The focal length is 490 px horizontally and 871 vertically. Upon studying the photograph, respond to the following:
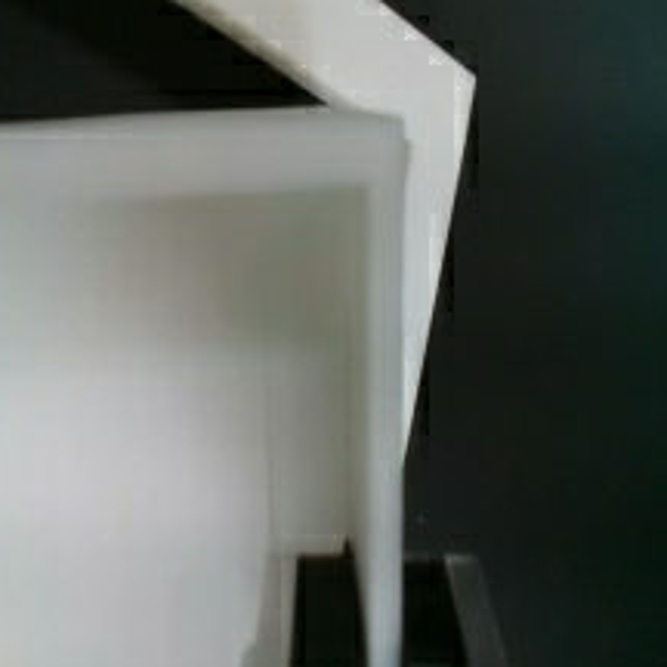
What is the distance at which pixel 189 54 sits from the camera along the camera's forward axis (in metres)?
0.17

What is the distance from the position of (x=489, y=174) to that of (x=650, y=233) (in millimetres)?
94

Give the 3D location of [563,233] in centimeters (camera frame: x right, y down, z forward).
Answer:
(10.7, -2.6, 22.7)

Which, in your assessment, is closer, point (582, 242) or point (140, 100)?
point (140, 100)

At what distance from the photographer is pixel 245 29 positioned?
0.15m

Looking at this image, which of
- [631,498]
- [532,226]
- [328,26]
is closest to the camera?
[328,26]

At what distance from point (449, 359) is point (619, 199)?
0.314 feet

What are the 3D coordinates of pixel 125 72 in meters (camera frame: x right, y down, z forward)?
(-0.072, -0.051, 0.169)

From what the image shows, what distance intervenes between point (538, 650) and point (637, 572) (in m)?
0.07

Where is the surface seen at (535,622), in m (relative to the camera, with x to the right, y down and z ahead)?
(0.104, 0.084, 0.253)

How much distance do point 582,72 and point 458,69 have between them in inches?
3.20

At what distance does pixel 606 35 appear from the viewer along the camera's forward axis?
22.0 cm

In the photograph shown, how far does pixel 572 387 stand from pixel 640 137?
0.07 metres

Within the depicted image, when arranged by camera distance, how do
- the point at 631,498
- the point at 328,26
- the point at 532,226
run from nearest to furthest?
the point at 328,26
the point at 532,226
the point at 631,498

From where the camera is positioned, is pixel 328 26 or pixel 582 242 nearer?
pixel 328 26

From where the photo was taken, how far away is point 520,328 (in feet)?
0.75

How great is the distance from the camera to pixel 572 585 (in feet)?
0.84

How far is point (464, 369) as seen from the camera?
0.22m

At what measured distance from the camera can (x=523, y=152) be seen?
21.6 cm

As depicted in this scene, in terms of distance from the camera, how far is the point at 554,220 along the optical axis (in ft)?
0.74

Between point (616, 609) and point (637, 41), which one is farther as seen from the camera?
point (616, 609)

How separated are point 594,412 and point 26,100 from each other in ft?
0.84

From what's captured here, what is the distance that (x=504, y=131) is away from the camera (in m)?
0.21
